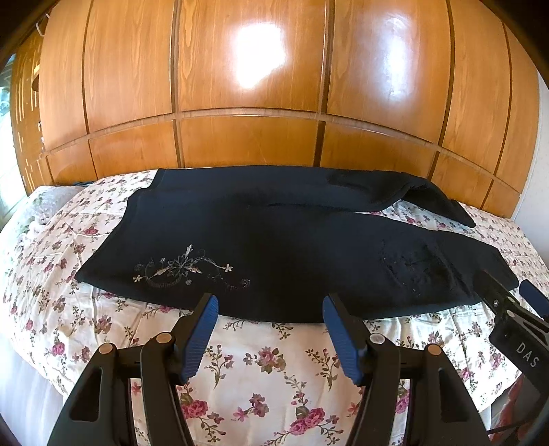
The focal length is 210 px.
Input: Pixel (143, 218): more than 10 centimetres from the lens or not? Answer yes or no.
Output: yes
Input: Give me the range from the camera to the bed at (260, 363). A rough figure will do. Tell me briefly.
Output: Roughly 17 centimetres.
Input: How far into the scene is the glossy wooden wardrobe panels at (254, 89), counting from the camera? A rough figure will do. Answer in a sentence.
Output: That's 43 centimetres.
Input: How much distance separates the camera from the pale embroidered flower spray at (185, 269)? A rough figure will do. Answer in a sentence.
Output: It's 25 centimetres away.
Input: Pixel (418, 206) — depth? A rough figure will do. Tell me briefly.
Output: 42 centimetres or so.
